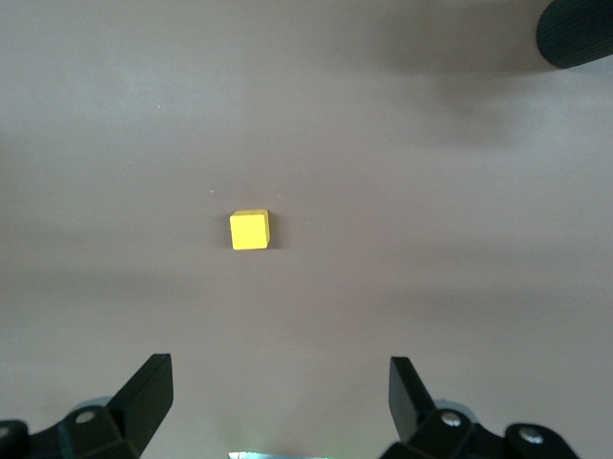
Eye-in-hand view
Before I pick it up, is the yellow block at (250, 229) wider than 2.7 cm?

Yep.

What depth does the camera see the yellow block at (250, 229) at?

52.6 cm.

